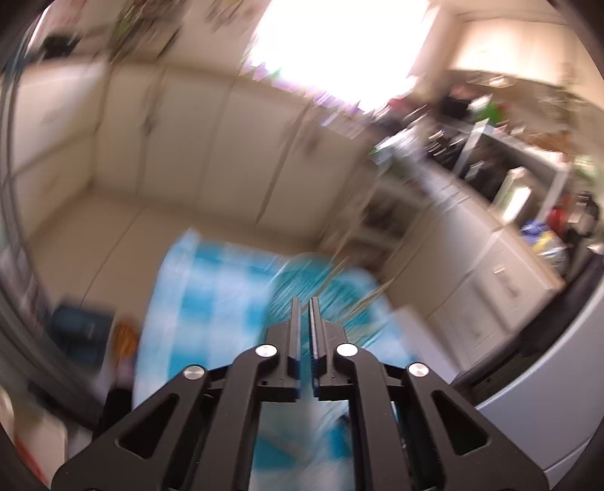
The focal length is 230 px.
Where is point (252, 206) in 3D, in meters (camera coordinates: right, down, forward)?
(-0.261, -0.216, 1.239)

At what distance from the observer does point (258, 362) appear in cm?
7.2

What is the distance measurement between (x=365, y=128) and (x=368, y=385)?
1.204 metres

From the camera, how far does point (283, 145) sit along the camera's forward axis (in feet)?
3.454

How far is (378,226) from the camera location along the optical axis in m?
1.112

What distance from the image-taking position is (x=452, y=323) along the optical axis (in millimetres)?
790

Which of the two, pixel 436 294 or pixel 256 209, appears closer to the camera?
pixel 436 294

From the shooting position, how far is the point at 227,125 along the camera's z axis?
956 millimetres

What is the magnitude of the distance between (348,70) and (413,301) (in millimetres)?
1569

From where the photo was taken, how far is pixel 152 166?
1.000 meters

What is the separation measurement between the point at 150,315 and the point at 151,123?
3.420 feet

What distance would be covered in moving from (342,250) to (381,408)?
3.913 feet

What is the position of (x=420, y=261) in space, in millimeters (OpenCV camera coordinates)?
(613, 79, 1068)

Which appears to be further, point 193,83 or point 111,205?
point 111,205

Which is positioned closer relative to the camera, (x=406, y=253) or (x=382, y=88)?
(x=406, y=253)

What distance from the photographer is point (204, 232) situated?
1152 mm

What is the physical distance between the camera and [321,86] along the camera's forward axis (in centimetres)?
135.0
